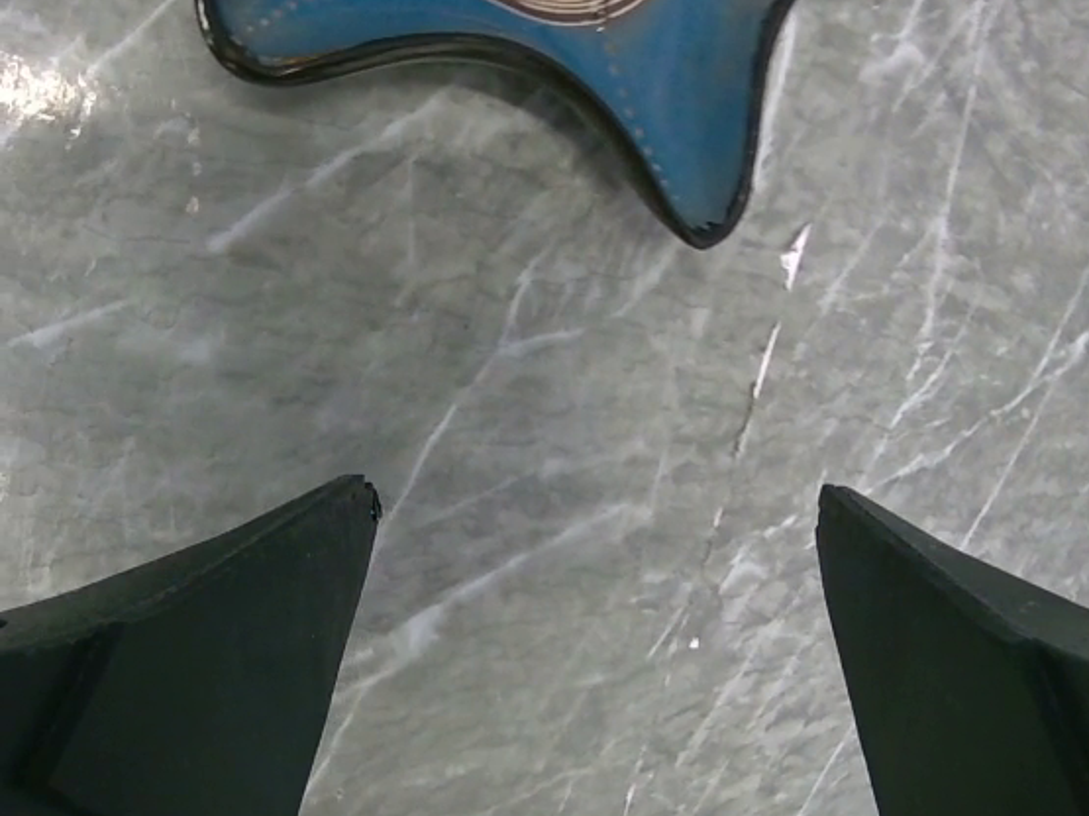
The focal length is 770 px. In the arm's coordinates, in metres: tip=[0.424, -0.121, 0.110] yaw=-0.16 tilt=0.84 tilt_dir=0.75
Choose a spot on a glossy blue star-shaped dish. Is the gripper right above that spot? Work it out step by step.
Glossy blue star-shaped dish: at (656, 24)
Spot straight below the gripper: (422, 397)
Gap right in the picture ≈ 0.070 m
Gap up in the picture ≈ 0.107 m
Picture right, in the arm's axes = (cos(yaw), sin(yaw)) = (cos(-0.16), sin(-0.16)) = (0.987, -0.159)
Picture up, in the arm's axes = (-sin(yaw), cos(yaw)) = (0.159, 0.987)
Move = gap right × picture right + gap up × picture up = 0.070 × (0.987, -0.159) + 0.107 × (0.159, 0.987) = (0.086, 0.094) m
Target = tip + move = (0.424, -0.121) + (0.086, 0.094) = (0.510, -0.027) m
Distance to move = √(0.086² + 0.094²) = 0.127 m
Lined up (within 0.02 m)? 0.127 ≥ 0.02, so no
